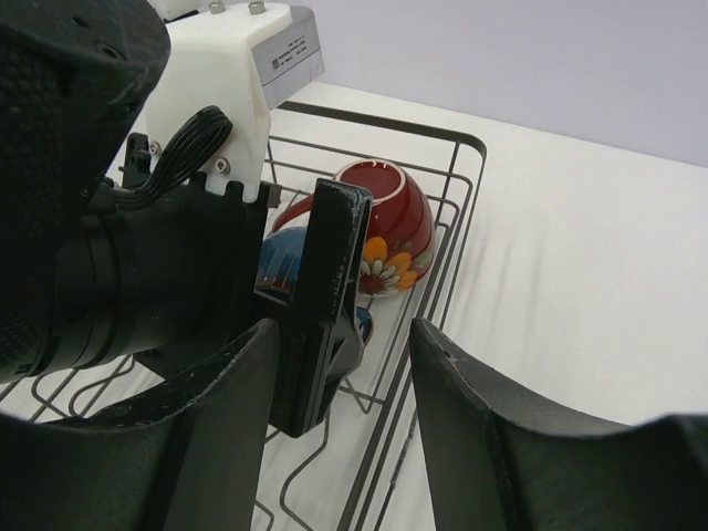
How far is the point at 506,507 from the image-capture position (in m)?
0.063

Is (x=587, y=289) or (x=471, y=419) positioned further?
(x=587, y=289)

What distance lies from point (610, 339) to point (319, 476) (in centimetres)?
26.3

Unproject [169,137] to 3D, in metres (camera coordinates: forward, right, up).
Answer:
(0.172, -0.074, 0.053)

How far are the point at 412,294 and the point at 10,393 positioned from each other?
0.348 m

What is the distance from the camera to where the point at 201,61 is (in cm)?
15.0

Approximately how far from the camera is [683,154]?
1.645 feet

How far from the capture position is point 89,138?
0.080m

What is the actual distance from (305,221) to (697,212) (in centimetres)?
41.8

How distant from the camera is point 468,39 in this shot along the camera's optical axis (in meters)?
0.518

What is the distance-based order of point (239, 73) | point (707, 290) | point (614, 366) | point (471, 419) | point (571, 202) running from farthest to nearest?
1. point (571, 202)
2. point (707, 290)
3. point (614, 366)
4. point (239, 73)
5. point (471, 419)

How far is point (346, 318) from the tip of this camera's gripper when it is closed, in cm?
5.8

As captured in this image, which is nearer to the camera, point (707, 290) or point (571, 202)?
point (707, 290)

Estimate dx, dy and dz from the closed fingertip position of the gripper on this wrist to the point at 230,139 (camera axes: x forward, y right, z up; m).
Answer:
(0.009, -0.041, 0.067)

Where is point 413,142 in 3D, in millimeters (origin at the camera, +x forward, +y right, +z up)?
(553, 76, 162)

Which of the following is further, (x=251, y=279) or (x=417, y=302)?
(x=417, y=302)

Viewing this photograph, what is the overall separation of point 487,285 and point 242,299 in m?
0.292

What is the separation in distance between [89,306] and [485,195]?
0.434m

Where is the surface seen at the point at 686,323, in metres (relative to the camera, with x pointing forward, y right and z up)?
(0.370, 0.287, -0.047)

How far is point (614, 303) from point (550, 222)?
0.354 feet

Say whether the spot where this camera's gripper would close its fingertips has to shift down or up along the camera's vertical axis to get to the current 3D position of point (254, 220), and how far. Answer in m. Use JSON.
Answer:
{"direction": "up", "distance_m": 0.038}

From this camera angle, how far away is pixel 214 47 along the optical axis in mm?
146

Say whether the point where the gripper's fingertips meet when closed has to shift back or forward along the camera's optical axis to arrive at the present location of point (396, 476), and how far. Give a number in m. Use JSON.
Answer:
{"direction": "forward", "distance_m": 0.152}

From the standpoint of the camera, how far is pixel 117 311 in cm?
13.2

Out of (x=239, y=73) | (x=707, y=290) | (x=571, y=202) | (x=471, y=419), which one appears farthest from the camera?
(x=571, y=202)

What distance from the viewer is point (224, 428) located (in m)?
0.084

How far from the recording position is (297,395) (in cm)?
16.8
